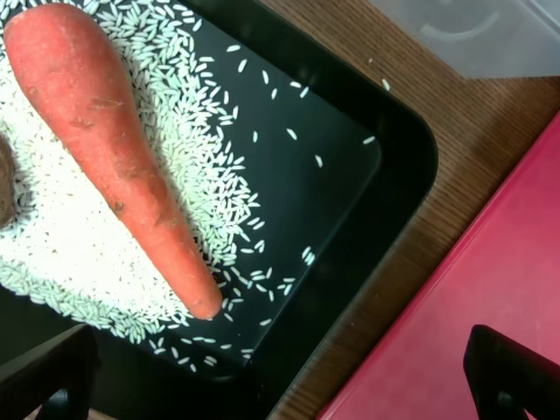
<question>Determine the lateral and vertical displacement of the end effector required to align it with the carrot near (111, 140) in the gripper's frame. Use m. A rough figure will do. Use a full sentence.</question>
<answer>To line the gripper up with the carrot near (111, 140) in its own frame, it should move 0.07 m left and 0.03 m up.</answer>
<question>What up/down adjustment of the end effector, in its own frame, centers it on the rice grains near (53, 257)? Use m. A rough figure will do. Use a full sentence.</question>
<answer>For the arm to point straight at the rice grains near (53, 257), its up/down shift in gripper coordinates is 0.03 m down.</answer>
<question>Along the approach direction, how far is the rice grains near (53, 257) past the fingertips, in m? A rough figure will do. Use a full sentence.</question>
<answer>For the fingertips to be even with the rice grains near (53, 257), the arm must advance 0.09 m.</answer>
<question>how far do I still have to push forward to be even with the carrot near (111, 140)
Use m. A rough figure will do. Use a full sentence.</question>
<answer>The forward offset of the carrot near (111, 140) from the gripper's fingertips along the gripper's axis is 0.08 m.</answer>
